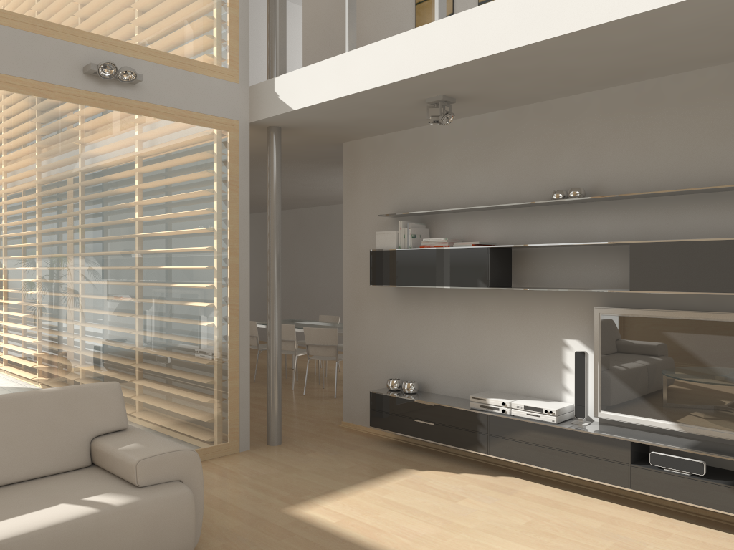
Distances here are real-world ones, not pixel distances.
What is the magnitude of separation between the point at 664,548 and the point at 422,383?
2346 millimetres

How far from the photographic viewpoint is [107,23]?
4.40 m

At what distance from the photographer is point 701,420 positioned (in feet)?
12.3

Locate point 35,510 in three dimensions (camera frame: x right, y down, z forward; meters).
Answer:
(-1.46, 1.04, 2.80)

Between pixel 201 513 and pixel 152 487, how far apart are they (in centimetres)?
35

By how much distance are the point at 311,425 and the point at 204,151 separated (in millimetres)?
2764

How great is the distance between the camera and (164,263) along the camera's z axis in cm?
470

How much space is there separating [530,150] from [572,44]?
1275 mm

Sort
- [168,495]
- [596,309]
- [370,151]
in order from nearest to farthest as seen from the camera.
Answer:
[168,495], [596,309], [370,151]

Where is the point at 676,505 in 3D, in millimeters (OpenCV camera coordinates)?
(1914, 1426, 3934)

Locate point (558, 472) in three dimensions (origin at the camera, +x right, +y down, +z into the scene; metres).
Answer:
(1.26, 1.30, 4.18)

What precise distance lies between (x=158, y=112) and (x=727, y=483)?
14.4ft

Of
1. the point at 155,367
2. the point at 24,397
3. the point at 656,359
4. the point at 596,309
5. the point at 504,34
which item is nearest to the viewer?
the point at 24,397

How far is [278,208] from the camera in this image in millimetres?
5372

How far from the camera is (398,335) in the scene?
5.56 meters

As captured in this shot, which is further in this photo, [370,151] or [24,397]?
[370,151]

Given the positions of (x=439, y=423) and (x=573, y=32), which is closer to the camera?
(x=573, y=32)

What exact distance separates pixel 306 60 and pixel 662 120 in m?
3.67

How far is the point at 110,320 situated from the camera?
14.5ft

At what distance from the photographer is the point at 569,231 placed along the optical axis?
443 cm

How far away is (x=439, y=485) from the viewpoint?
14.4ft

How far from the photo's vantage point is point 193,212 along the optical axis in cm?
487

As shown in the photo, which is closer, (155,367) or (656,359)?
(656,359)
